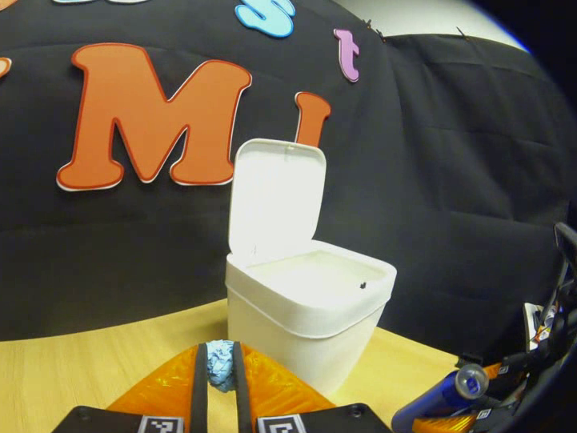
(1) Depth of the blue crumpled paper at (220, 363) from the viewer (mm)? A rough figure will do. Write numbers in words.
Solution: One hundred two millimetres.
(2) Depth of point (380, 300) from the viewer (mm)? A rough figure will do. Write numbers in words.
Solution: Three hundred twelve millimetres.
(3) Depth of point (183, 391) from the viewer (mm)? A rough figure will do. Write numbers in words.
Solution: Sixty-eight millimetres.
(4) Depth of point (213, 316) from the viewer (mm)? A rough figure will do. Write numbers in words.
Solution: Six hundred one millimetres.
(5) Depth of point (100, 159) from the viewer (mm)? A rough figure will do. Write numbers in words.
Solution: Three hundred fifteen millimetres.
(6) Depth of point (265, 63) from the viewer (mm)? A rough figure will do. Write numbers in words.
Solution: Five hundred fourteen millimetres.
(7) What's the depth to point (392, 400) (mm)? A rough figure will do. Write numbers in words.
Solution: Three hundred seventy-eight millimetres.
